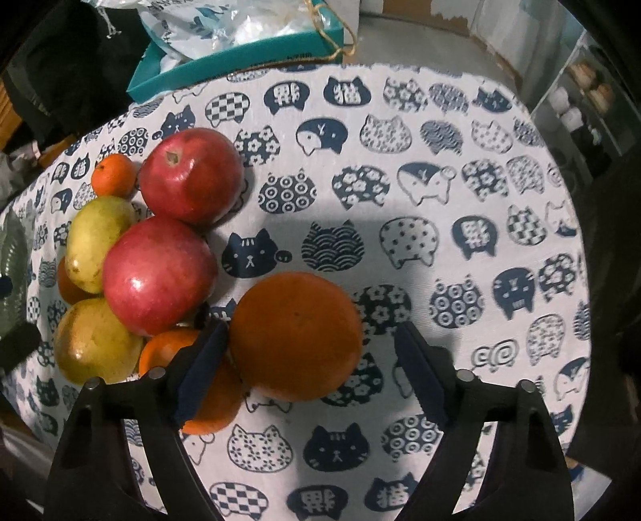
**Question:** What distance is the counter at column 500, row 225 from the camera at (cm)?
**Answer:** 14.3

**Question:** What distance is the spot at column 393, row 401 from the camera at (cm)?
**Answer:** 13.1

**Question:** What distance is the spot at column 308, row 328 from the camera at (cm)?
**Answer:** 10.2

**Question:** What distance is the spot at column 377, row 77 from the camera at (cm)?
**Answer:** 16.9

